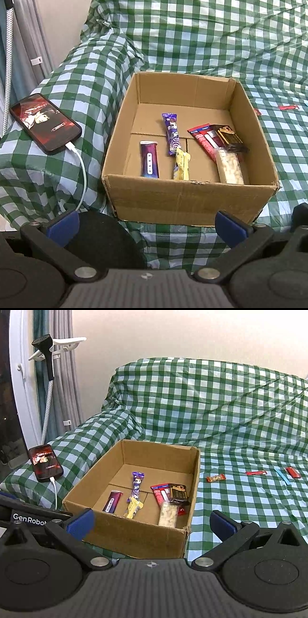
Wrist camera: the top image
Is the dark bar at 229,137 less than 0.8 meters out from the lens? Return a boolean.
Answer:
True
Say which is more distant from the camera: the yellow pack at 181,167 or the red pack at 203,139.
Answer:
It would be the red pack.
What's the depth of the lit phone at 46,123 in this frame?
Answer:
Roughly 31.8 centimeters.
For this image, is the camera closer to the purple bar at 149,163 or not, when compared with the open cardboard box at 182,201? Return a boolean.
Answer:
False
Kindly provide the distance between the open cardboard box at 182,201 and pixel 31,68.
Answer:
The distance is about 83.5 centimeters.
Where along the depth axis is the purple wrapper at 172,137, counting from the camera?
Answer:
Estimated at 45.6 centimeters.
